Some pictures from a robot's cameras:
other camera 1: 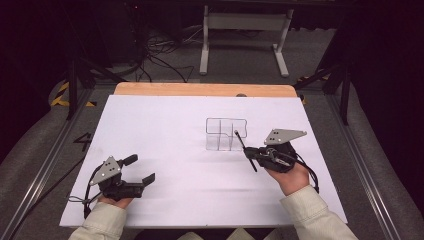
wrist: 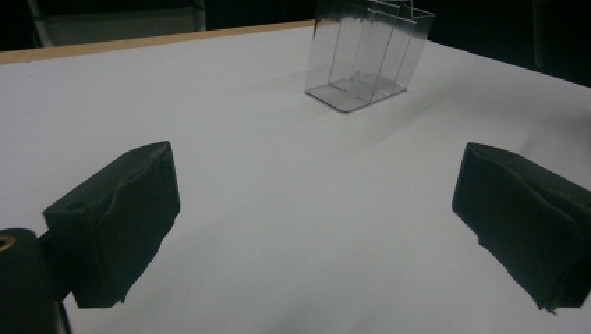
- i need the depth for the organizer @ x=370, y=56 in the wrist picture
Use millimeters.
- Around 276 mm
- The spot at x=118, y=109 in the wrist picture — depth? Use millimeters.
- Around 264 mm
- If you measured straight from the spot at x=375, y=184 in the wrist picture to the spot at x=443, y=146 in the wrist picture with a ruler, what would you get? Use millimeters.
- Around 100 mm
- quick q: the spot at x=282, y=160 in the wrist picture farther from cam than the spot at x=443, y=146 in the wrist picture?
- No
